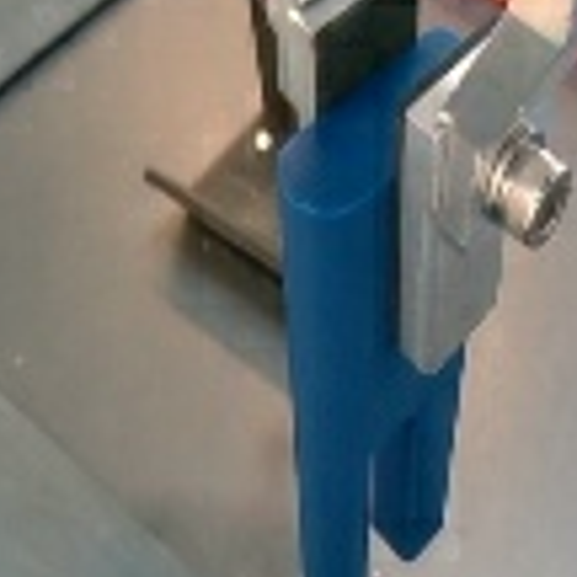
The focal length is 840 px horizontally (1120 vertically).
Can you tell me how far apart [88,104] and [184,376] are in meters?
0.208

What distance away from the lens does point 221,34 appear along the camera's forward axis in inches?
24.64

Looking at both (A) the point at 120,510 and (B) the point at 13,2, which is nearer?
(A) the point at 120,510

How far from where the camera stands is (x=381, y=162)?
0.123 metres

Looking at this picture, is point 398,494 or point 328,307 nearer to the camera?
point 328,307

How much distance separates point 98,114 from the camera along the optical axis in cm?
59.4

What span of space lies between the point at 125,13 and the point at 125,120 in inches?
3.79

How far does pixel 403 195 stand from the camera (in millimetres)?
121

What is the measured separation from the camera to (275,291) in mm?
485

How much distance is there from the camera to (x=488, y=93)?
106 millimetres

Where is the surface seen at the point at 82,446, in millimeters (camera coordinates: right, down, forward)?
(-107, 63, 443)

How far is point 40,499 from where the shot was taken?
378 millimetres

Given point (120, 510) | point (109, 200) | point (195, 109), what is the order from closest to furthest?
point (120, 510), point (109, 200), point (195, 109)

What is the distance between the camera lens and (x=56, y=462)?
0.415 meters

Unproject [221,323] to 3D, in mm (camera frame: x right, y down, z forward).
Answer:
(-37, 16, 477)

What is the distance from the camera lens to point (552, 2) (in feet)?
0.316

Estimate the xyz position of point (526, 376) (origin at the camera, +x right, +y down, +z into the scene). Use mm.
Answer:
(125, 35, 429)

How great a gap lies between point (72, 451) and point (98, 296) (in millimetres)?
83

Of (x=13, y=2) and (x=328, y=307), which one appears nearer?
(x=328, y=307)

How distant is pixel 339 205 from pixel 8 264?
44.2cm

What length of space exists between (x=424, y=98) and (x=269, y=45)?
426 mm

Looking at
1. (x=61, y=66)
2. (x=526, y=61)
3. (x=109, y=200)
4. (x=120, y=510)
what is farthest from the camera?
(x=61, y=66)

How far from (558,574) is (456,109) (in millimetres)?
299
